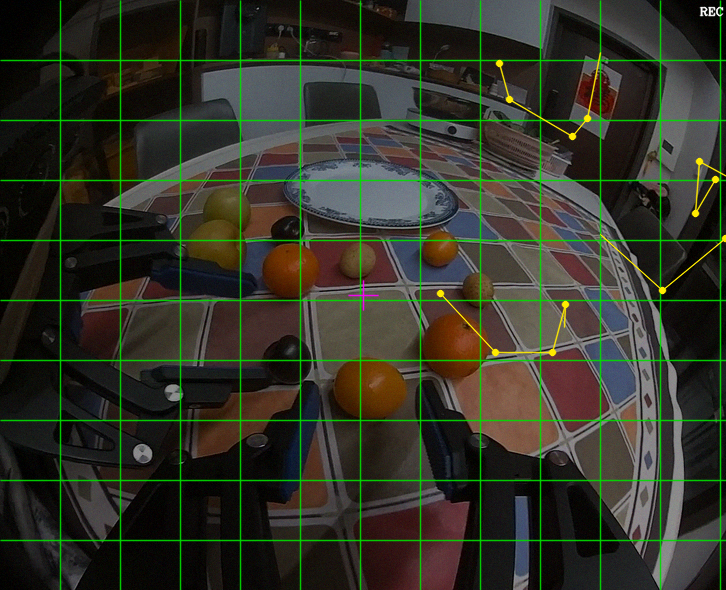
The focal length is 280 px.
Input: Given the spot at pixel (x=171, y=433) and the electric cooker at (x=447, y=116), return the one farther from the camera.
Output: The electric cooker at (x=447, y=116).
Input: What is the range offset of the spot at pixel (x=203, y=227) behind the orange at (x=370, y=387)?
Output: Around 4.6 cm.
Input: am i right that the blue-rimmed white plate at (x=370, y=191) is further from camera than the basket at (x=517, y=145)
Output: Nope.
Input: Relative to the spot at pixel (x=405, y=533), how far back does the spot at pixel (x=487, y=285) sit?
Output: Around 9.8 cm.
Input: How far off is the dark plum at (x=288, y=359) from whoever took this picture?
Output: Around 14.0 cm.
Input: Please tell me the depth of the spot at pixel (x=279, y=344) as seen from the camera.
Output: Around 14.2 cm.
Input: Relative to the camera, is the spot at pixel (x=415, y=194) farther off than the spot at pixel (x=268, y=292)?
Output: Yep.
